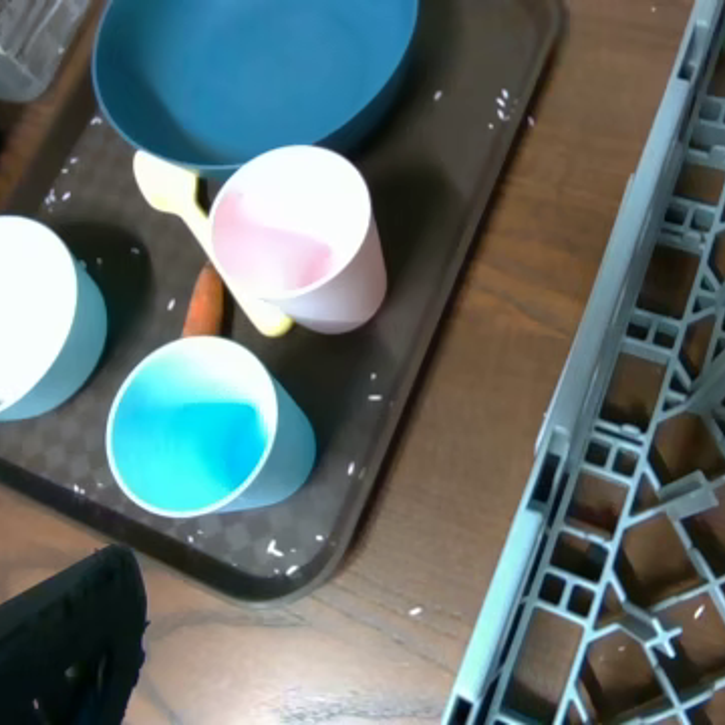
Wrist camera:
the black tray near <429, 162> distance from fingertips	332 millimeters
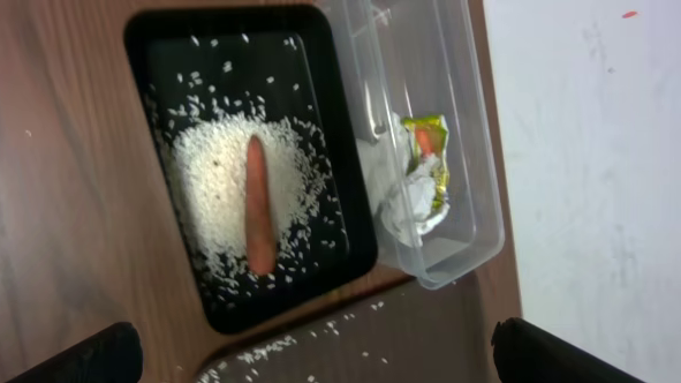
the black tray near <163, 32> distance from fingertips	309 millimeters
